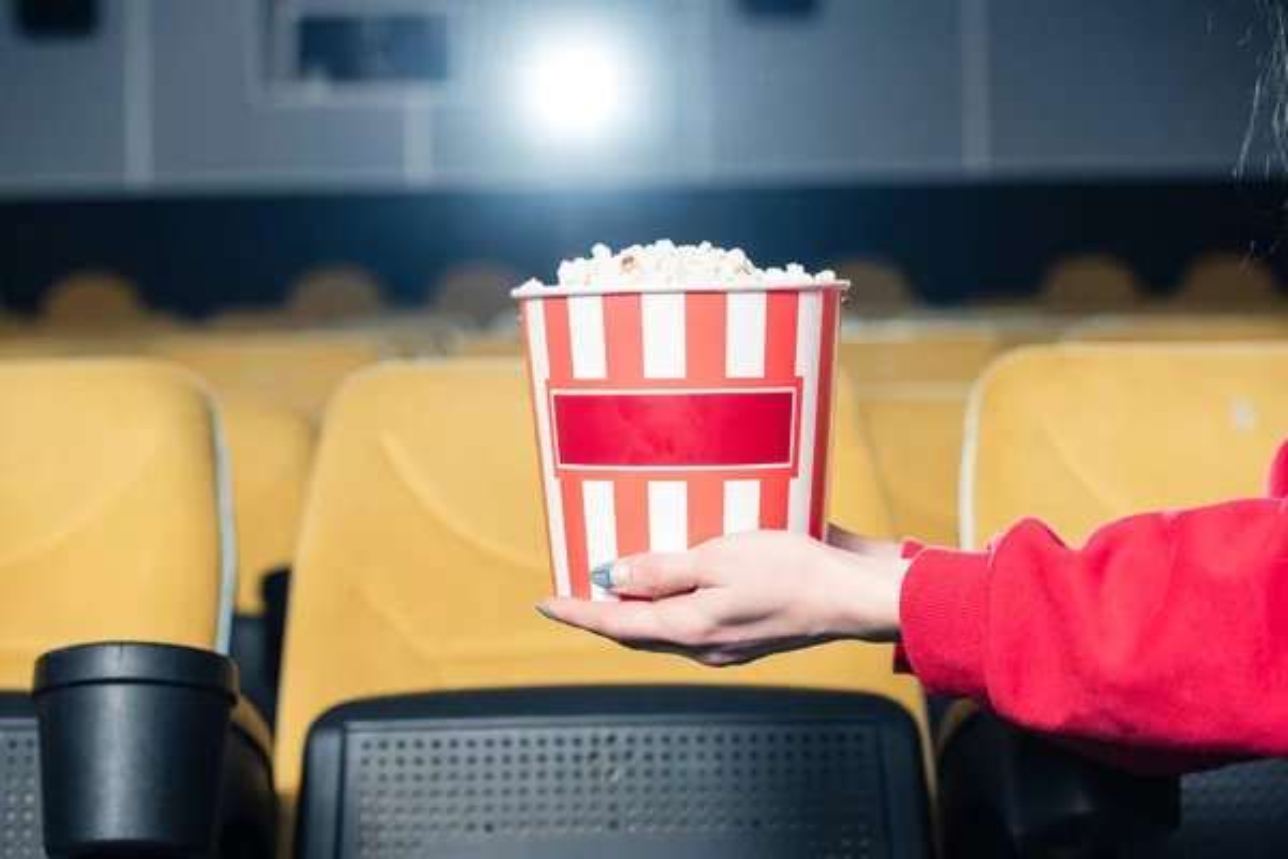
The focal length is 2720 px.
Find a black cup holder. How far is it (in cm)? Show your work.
Position in the image: (1048, 793)
Edge pixels: (941, 767), (1179, 821)
Size in the image = √((1179 − 941)² + (821 − 767)²) = 244 px
Real size ≈ 14.3 cm
Depth = focal length × real size ÷ size in the image = 2720 × 14.3 ÷ 244 = 159.4 cm
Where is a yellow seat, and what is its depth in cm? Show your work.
Position in the image: (464, 561)
Edge pixels: (310, 510), (921, 709)
Size in the image = √((921 − 310)² + (709 − 510)²) = 643 px
Real size ≈ 46.1 cm
Depth = focal length × real size ÷ size in the image = 2720 × 46.1 ÷ 643 = 195.0 cm
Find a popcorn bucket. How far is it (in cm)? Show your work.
Position in the image: (677, 415)
Edge pixels: (544, 475), (836, 346)
Size in the image = √((836 − 544)² + (475 − 346)²) = 319 px
Real size ≈ 15.6 cm
Depth = focal length × real size ÷ size in the image = 2720 × 15.6 ÷ 319 = 133.0 cm
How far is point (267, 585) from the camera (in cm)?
225.0
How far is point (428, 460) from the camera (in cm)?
198.5
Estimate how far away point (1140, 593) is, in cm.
134.1
